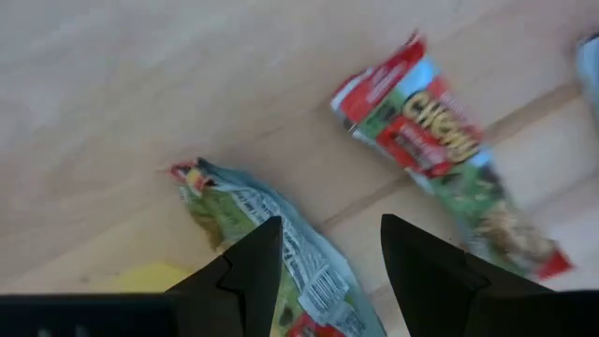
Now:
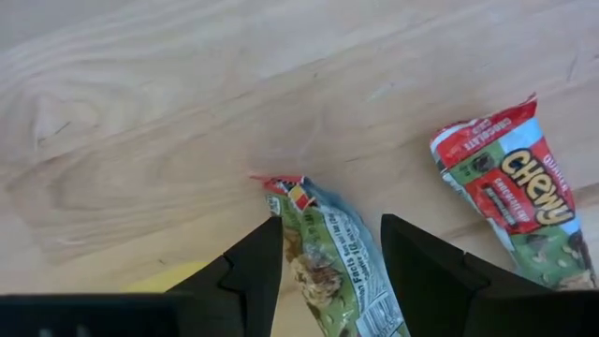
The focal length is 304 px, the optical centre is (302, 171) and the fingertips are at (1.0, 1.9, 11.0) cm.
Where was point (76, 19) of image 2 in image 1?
out of view
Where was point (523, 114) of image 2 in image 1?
[415, 54]
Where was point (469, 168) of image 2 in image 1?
[375, 120]
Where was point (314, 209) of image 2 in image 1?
[216, 189]
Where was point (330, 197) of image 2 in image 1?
[240, 176]
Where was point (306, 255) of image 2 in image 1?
[228, 240]
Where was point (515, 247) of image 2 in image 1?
[435, 191]
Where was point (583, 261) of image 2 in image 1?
[497, 191]
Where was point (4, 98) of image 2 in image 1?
out of view
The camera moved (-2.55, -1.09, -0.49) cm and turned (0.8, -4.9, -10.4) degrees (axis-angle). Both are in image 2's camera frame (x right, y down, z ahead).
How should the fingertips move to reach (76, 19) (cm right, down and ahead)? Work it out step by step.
Match in image 1: out of view, so can't triangulate
Estimated depth ≈ 13.2 cm
Right of the camera ≈ -10.0 cm
Down from the camera ≈ -6.7 cm
Offset = (right, down, depth) − fingertips = (-10.0, -6.7, 13.2) − (1.0, 1.9, 11.0) = (-11.0, -8.6, 2.2) cm
Between the fingers? no
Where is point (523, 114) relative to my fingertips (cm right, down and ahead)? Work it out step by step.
Match in image 1: (415, 54)
Lens distortion: small
With the camera's turn undone = (415, 54) rotated by (-0.8, 4.9, 10.4) degrees = (465, 80)
Parallax in x = 465 − 523 = -58 px
Pixels from centre = 465 − 302 = 163 px
Depth = (focal length × move right − pixels from centre × move ahead) ÷ parallax = (304 × (-2.55) − 163 × (-0.49)) ÷ (-58) = (-775.2 − (-79.87)) ÷ (-58) = -695.33 ÷ (-58) = 12.0 cm
Right of the camera ≈ 8.9 cm
Down from the camera ≈ -2.3 cm
Offset = (right, down, depth) − fingertips = (8.9, -2.3, 12.0) − (1.0, 1.9, 11.0) = (7.9, -4.2, 1.0) cm
Between the fingers? no
